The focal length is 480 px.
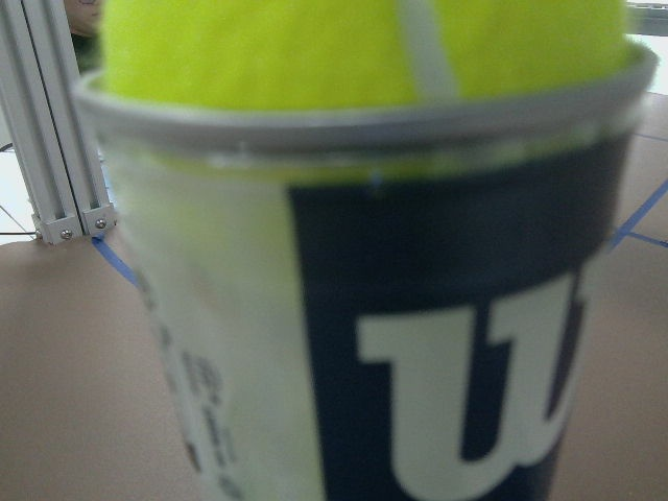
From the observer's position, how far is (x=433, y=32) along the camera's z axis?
16.7 centimetres

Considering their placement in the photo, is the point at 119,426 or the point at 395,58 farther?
the point at 119,426

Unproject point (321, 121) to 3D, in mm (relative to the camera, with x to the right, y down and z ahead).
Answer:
(-4, -40, 148)

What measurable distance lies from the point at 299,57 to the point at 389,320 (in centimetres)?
8.9

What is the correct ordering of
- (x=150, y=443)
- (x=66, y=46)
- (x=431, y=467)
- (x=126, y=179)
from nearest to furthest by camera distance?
(x=431, y=467)
(x=126, y=179)
(x=150, y=443)
(x=66, y=46)

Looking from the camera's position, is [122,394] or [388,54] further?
[122,394]

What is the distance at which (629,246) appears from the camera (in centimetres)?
47.7

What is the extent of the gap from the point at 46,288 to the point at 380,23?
368 millimetres

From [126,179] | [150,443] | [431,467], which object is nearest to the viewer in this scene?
[431,467]

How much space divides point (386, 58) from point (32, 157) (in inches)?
15.03

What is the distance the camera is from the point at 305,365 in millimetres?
135

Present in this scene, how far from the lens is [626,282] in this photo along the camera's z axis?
1.386 ft

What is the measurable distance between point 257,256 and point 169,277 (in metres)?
0.04

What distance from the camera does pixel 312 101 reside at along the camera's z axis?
0.16 meters

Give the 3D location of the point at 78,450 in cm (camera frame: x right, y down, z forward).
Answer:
(-14.3, 11.1, 27.0)

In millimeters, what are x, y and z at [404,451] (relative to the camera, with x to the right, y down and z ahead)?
(21, 60, 146)

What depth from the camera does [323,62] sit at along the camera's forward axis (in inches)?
6.18

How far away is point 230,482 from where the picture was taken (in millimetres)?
161

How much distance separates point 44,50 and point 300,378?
1.309 ft

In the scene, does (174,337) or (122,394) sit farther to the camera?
(122,394)

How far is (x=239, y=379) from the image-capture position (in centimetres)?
14.5

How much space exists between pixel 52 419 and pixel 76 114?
0.884 ft

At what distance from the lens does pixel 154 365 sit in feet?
1.07
